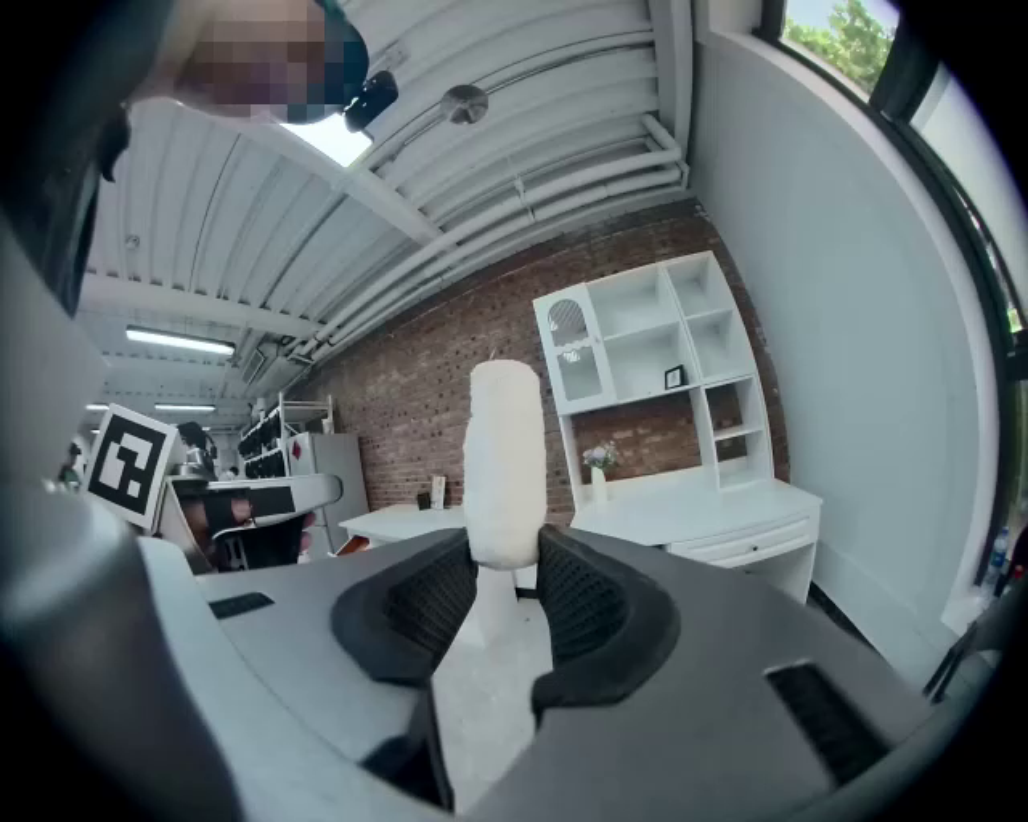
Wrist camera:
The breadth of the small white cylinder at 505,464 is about 0.036 m.
